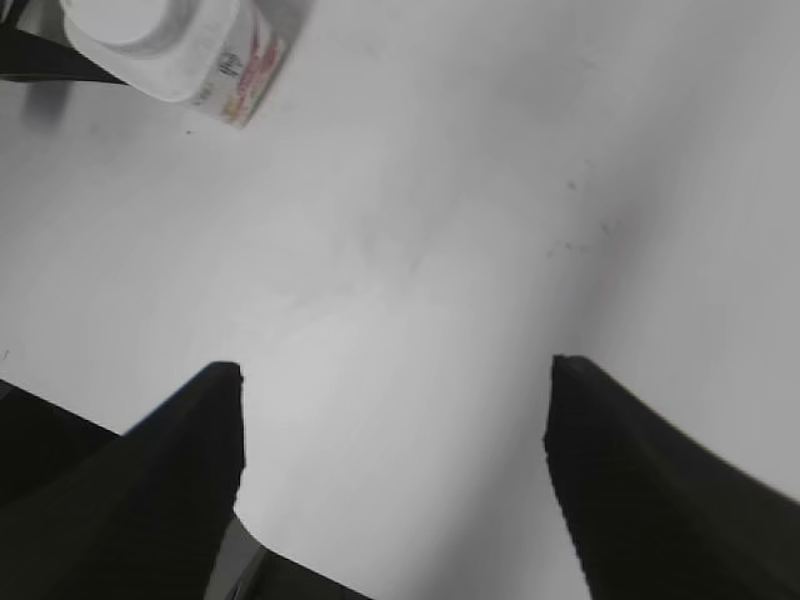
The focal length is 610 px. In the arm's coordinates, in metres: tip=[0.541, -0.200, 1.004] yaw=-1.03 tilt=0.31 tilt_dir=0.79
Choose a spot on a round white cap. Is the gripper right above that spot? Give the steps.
Round white cap: pixel (113, 21)
Where the gripper would land: (420, 274)
Gap right in the image ≈ -0.106 m
Gap up in the image ≈ 0.102 m
Image right, in the arm's axes = (cos(yaw), sin(yaw)) = (cos(-1.03), sin(-1.03)) = (0.515, -0.857)
Image up, in the arm's axes = (-sin(yaw), cos(yaw)) = (0.857, 0.515)
Move = gap right · image right + gap up · image up = -0.106 · (0.515, -0.857) + 0.102 · (0.857, 0.515) = (0.033, 0.143) m
New position = tip + move = (0.541, -0.200) + (0.033, 0.143) = (0.574, -0.057) m
Length of the move = √(0.033² + 0.143²) = 0.147 m
Lined up (within 0.02 m)? 0.147 ≥ 0.02, so no
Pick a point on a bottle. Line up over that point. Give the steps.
Bottle: pixel (206, 55)
Where the gripper would land: (420, 274)
Gap right in the image ≈ -0.080 m
Gap up in the image ≈ 0.095 m
Image right, in the arm's axes = (cos(yaw), sin(yaw)) = (cos(-1.03), sin(-1.03)) = (0.515, -0.857)
Image up, in the arm's axes = (-sin(yaw), cos(yaw)) = (0.857, 0.515)
Move = gap right · image right + gap up · image up = -0.080 · (0.515, -0.857) + 0.095 · (0.857, 0.515) = (0.040, 0.117) m
New position = tip + move = (0.541, -0.200) + (0.040, 0.117) = (0.581, -0.083) m
Length of the move = √(0.040² + 0.117²) = 0.124 m
Lined up before moving (within 0.02 m)? 0.124 ≥ 0.02, so no
